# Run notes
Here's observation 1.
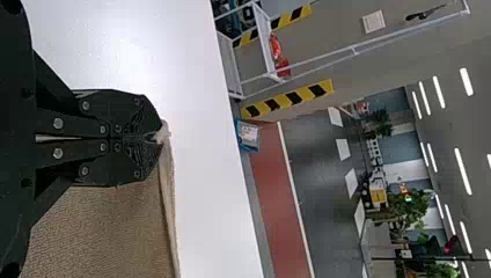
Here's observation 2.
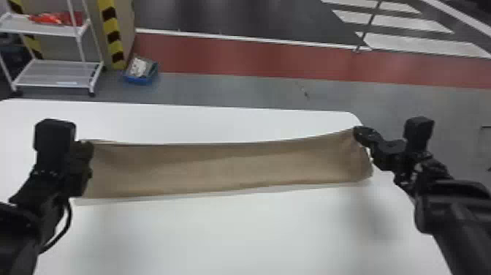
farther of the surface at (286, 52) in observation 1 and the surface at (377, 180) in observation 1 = surface at (377, 180) in observation 1
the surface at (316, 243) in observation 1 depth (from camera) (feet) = 10.6
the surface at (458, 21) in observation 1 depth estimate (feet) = 4.8
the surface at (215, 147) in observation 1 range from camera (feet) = 1.4
